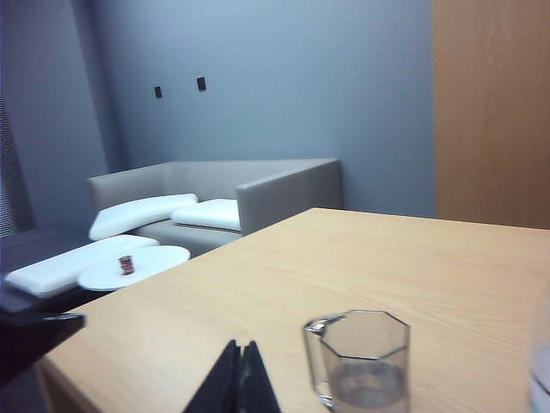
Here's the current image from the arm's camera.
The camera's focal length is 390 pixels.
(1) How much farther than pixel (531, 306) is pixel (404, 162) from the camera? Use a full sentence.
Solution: The front-to-back separation from pixel (531, 306) back to pixel (404, 162) is 148 cm.
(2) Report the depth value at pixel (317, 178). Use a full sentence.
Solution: Seen from the camera, pixel (317, 178) lies at a depth of 220 cm.
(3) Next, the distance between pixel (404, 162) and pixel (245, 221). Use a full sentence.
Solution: In the real scene, pixel (404, 162) and pixel (245, 221) are separated by 87 cm, point to point.
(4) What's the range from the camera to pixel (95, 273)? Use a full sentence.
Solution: From where the picture was taken, pixel (95, 273) is about 192 cm away.
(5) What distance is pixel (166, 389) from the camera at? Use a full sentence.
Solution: The distance from the camera to pixel (166, 389) is 48 cm.
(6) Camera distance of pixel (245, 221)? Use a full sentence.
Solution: The range from the camera to pixel (245, 221) is 196 cm.
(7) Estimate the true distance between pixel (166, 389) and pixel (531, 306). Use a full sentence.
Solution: As the crow flies, pixel (166, 389) to pixel (531, 306) is 50 cm.
